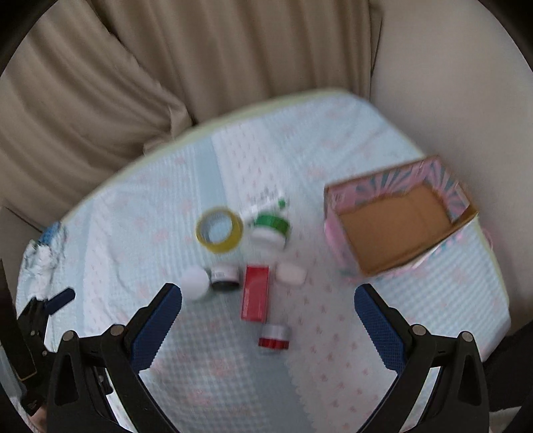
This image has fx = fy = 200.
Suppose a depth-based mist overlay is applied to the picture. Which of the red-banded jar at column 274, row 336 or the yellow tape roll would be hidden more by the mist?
The yellow tape roll.
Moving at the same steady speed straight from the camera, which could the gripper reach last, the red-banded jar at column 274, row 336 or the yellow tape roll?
The yellow tape roll.
